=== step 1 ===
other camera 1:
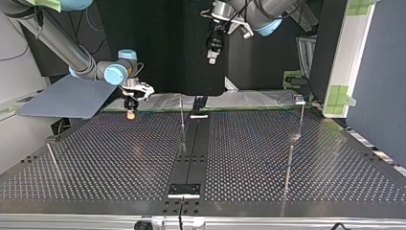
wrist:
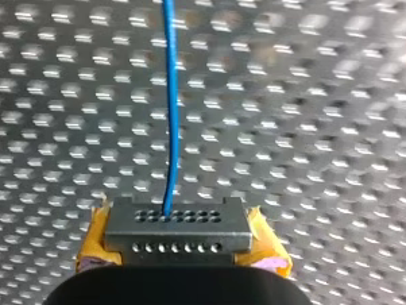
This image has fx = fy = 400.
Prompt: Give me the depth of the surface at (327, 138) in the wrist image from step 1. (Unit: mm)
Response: 221mm

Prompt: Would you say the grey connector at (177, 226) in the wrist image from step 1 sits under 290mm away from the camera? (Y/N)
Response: Y

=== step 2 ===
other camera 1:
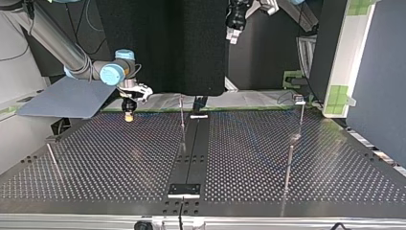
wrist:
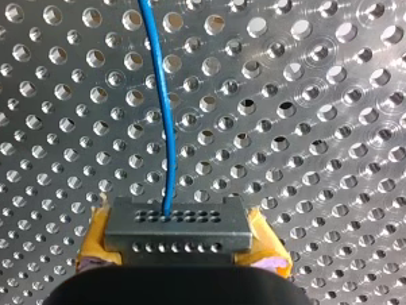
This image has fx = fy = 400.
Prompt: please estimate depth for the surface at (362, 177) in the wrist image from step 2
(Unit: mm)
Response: 231mm

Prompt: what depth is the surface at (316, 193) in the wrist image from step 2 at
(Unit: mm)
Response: 239mm

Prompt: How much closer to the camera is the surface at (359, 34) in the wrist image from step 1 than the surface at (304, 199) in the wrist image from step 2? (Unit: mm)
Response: 49mm

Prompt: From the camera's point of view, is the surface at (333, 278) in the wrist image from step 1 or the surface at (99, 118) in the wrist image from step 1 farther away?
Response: The surface at (333, 278) in the wrist image from step 1

